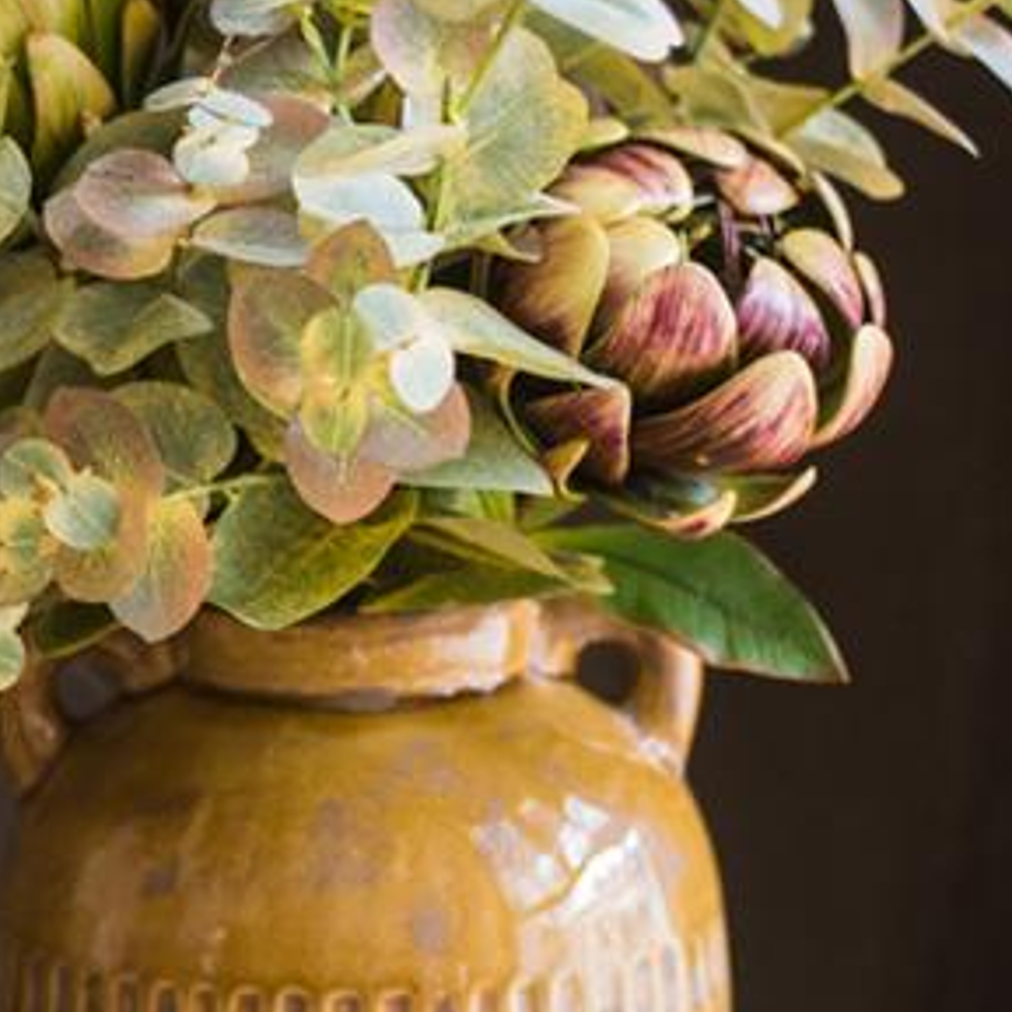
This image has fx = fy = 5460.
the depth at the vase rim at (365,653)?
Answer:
1234 mm
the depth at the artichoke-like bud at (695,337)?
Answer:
1157 mm
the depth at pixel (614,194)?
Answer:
1158 mm
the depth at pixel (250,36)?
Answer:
1168 mm
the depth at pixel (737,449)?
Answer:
1175 mm
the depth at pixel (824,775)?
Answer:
1626 mm
